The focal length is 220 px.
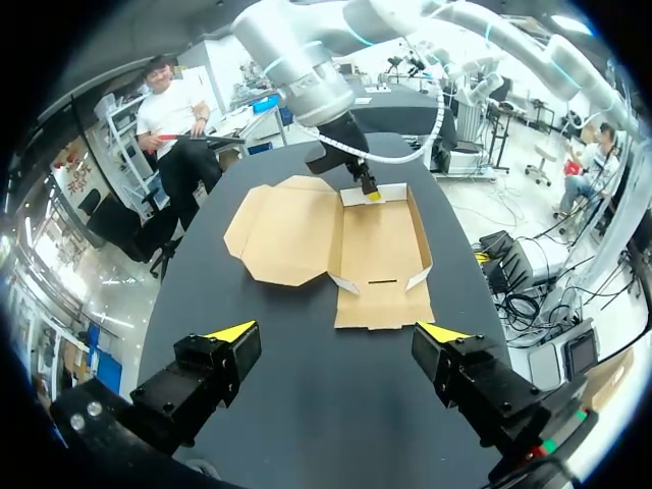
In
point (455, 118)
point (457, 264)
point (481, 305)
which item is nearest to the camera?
point (481, 305)

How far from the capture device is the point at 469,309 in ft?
0.912

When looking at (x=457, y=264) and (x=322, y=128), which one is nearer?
(x=322, y=128)

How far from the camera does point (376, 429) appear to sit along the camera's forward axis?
0.200m

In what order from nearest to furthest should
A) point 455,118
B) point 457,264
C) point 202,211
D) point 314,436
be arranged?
point 314,436 < point 457,264 < point 202,211 < point 455,118

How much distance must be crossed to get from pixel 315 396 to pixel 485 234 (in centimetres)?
150.5

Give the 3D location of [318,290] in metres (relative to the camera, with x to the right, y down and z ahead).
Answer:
(-0.029, 0.063, 0.345)

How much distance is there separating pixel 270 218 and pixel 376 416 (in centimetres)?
33.6

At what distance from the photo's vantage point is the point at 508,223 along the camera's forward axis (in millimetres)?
1265

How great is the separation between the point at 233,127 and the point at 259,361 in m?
1.496

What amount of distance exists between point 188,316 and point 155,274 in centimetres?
179.3

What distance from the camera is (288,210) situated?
363 mm

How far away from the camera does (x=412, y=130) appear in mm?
1075

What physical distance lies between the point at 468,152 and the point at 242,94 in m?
4.188

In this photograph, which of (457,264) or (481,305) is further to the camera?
(457,264)

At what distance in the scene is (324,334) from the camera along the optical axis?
297 millimetres

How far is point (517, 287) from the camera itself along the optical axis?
0.823m

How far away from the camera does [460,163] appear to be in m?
1.454

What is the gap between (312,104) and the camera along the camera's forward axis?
251 mm

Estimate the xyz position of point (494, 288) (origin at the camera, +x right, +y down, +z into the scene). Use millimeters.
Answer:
(842, 195, 904)

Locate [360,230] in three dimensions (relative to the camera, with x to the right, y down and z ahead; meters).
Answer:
(0.046, -0.041, 0.413)

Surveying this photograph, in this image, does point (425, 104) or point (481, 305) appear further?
point (425, 104)

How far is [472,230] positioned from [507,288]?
0.539 m
